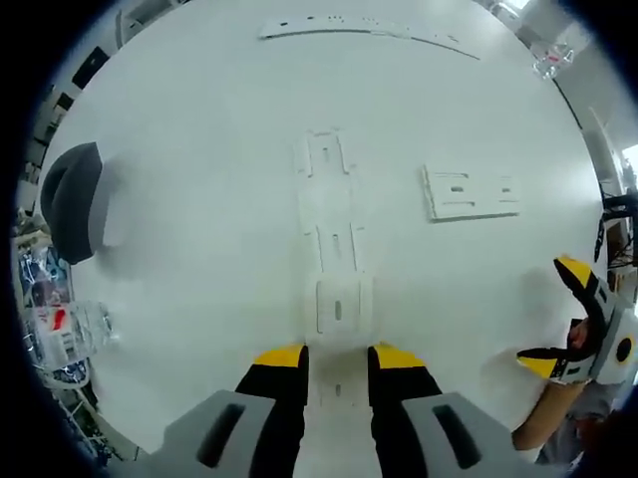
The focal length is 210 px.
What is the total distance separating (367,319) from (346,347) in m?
0.024

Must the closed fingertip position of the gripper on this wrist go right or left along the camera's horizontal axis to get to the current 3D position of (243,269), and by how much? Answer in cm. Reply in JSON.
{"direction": "left", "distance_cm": 5.8}

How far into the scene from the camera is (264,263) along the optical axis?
0.444 feet

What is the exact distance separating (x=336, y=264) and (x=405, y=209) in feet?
0.200

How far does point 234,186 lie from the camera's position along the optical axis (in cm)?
13.8

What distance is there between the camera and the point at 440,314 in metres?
0.137

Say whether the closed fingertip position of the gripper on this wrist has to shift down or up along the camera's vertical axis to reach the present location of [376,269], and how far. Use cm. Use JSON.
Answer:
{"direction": "up", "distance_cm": 3.5}

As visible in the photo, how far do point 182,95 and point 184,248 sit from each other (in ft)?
0.574

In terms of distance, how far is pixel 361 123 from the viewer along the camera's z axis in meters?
0.143

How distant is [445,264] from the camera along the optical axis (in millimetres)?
138

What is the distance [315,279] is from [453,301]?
10.4 centimetres

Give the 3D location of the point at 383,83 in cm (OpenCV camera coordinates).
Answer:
(4.7, -14.9, 14.7)

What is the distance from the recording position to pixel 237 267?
0.441 ft

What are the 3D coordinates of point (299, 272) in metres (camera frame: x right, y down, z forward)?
(-0.021, 0.017, 0.135)

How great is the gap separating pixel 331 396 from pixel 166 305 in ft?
0.495

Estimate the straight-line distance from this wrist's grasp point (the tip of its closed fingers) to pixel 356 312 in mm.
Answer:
22

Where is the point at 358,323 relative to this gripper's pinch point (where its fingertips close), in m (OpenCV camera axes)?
(0.020, 0.001, 0.009)

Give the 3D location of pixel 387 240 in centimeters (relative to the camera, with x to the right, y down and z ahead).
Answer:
(3.7, -0.3, 13.7)

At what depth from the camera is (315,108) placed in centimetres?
14.3

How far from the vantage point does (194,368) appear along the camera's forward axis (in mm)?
128

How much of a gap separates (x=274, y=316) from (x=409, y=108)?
198 mm

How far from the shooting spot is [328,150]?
0.455 feet
